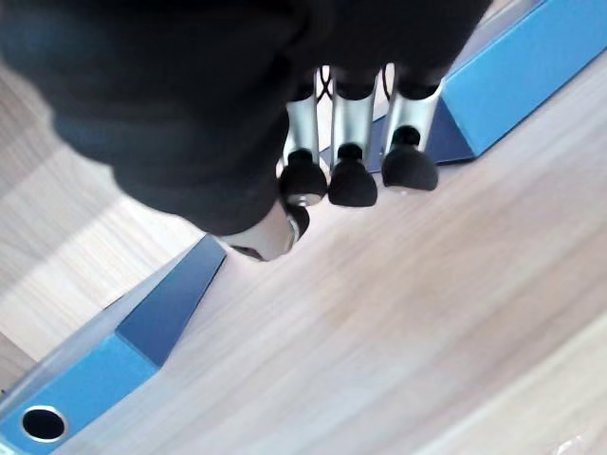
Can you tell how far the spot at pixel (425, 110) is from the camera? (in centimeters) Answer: 11.6
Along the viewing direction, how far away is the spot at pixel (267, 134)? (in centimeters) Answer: 6.8
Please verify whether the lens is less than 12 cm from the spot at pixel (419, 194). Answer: no
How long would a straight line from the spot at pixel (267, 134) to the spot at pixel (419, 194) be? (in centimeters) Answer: 15.3
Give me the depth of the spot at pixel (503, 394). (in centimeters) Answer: 7.6
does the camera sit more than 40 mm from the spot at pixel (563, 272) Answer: yes
